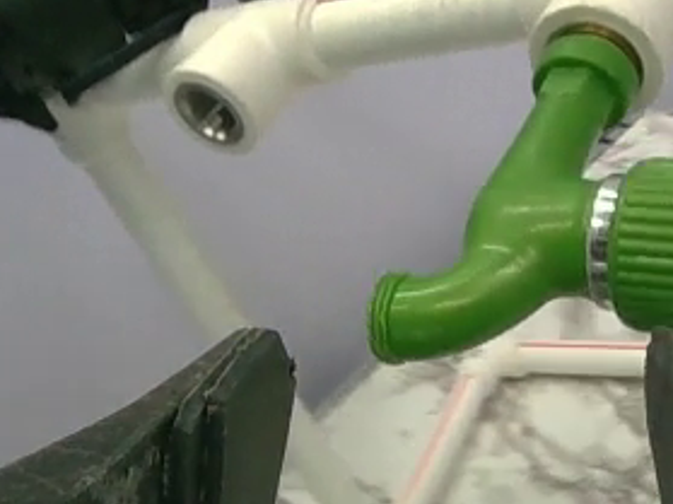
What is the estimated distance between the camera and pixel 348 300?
853mm

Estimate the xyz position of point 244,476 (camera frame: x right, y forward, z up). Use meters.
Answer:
(-0.011, 0.128, -0.029)

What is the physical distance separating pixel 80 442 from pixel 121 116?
339 millimetres

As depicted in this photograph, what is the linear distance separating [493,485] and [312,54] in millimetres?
407

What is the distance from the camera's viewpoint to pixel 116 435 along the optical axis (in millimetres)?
105

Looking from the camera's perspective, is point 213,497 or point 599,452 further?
point 599,452

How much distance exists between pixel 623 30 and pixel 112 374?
59.2cm

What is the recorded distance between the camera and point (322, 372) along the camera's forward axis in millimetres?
854

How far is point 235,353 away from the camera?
133 mm

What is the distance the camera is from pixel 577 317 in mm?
741

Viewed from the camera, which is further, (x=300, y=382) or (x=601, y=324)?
(x=300, y=382)

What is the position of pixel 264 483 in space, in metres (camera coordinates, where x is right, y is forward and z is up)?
(-0.010, 0.138, -0.033)

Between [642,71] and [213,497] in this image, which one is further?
[642,71]

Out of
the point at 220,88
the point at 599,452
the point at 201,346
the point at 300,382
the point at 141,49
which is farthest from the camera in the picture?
the point at 300,382

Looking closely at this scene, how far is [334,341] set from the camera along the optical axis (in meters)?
0.854

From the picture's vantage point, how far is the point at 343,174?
2.698 ft

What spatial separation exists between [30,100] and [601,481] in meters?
0.421

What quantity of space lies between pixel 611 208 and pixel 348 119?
64.0 cm

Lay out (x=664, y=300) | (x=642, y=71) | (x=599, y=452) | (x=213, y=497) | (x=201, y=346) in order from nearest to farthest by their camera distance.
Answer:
1. (x=213, y=497)
2. (x=664, y=300)
3. (x=642, y=71)
4. (x=599, y=452)
5. (x=201, y=346)

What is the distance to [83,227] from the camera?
71.6 cm

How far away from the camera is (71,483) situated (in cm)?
9.1

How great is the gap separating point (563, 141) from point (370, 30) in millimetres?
121

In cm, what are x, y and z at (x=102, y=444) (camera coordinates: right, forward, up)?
(-2.3, 10.2, -2.0)
